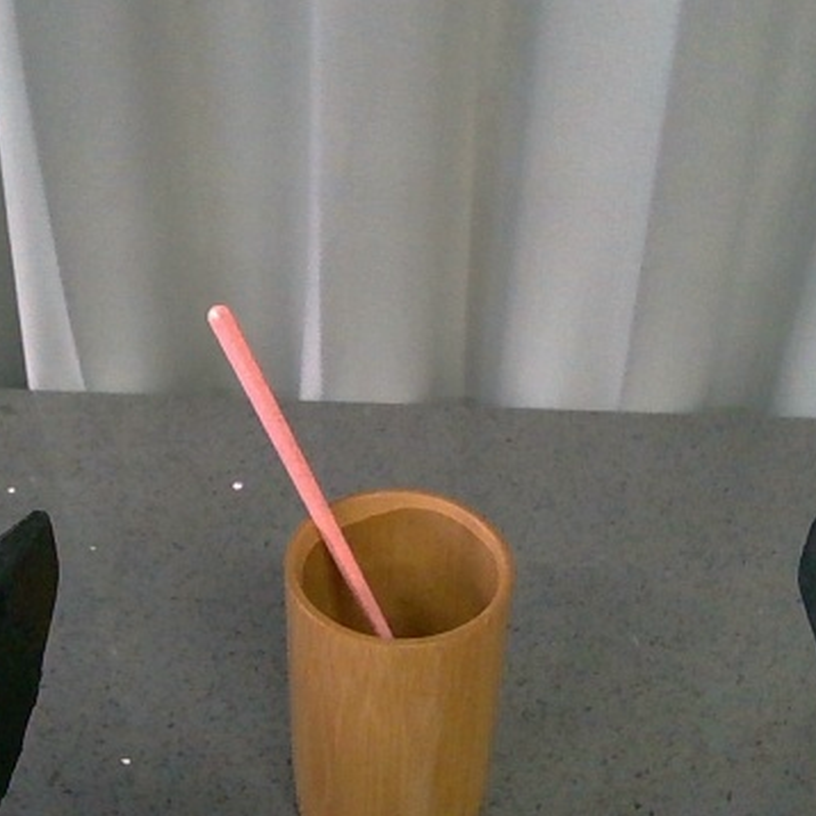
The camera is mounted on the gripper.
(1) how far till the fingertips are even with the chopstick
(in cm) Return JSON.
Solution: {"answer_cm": 19.2}
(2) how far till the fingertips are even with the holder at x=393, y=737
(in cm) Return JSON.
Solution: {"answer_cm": 12.5}
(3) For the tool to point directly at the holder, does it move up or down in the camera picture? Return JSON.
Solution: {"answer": "down"}
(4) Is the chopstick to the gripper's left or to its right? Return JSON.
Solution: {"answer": "left"}
